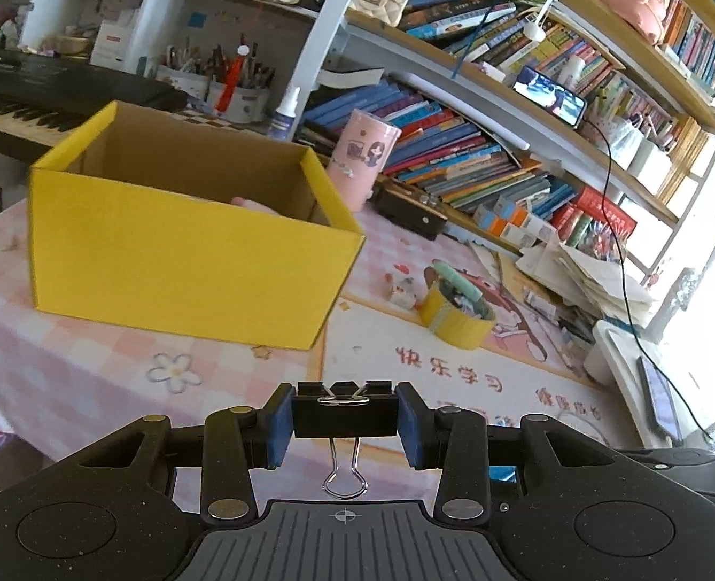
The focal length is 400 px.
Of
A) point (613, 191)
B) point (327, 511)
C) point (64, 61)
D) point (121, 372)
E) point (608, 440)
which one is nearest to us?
point (327, 511)

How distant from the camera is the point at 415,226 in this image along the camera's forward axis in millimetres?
706

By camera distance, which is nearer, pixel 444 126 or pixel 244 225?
pixel 244 225

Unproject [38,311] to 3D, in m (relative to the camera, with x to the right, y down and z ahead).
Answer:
(-0.240, 0.015, 0.231)

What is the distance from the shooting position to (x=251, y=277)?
10.71 inches

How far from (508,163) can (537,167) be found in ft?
0.36

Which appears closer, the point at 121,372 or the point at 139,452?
the point at 139,452

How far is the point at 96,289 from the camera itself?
0.781 ft

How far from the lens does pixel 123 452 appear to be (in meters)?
0.07

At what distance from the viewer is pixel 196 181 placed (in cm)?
41.4

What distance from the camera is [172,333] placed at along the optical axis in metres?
0.28

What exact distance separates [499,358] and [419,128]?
0.51 m

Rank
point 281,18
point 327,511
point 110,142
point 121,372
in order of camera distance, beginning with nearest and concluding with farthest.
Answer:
point 327,511
point 121,372
point 110,142
point 281,18

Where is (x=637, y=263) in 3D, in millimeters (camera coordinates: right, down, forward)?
(732, -73, 855)

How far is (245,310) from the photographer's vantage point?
0.948 feet

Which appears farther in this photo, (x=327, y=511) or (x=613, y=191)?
(x=613, y=191)

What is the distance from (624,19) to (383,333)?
0.80 metres

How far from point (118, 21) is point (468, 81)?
2.735 feet

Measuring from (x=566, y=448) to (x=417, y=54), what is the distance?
76.7 cm

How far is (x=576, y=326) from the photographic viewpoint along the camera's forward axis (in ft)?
2.20

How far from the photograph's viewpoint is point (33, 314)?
22.6cm

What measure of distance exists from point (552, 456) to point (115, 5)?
129.4cm

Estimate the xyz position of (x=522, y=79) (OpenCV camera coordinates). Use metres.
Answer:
(0.330, -0.419, 0.667)
